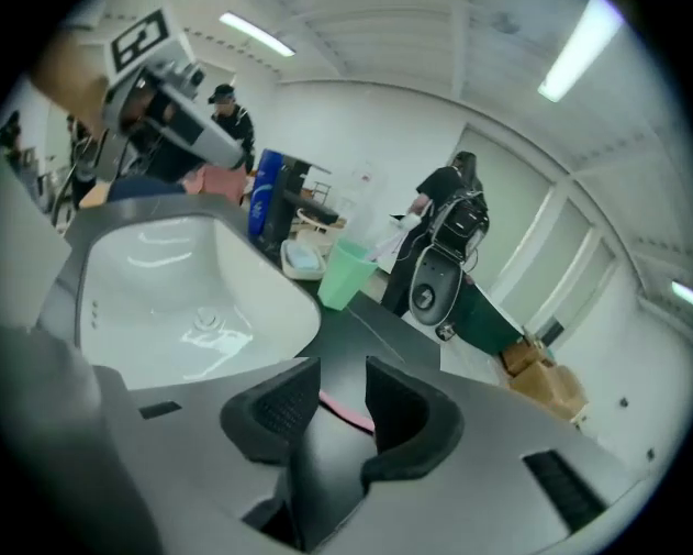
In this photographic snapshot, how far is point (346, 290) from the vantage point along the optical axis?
0.751 ft

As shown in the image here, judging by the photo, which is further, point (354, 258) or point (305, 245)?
point (305, 245)

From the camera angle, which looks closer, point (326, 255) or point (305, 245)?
point (305, 245)

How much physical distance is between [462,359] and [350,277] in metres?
1.972

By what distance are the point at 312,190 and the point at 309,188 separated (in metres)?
0.065

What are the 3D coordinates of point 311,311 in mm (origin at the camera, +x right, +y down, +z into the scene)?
(-52, 50, 240)

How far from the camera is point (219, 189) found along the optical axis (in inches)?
47.54

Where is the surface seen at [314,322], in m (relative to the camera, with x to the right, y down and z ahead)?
(-0.045, 0.063, 0.227)

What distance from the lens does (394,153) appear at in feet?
6.802

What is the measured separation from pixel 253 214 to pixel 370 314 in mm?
322

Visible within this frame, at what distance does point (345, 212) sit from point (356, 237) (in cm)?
56.1

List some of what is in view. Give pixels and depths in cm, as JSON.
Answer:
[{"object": "green cup", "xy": [345, 274], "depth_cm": 21.2}, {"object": "pink toothbrush", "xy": [350, 414], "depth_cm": 12.8}]

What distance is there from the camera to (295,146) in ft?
8.851

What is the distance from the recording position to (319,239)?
79.34 inches

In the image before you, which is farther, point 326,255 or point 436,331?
point 326,255

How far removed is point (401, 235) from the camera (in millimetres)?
220

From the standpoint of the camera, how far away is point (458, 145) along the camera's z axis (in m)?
1.735

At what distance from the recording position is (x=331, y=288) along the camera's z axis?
0.235m
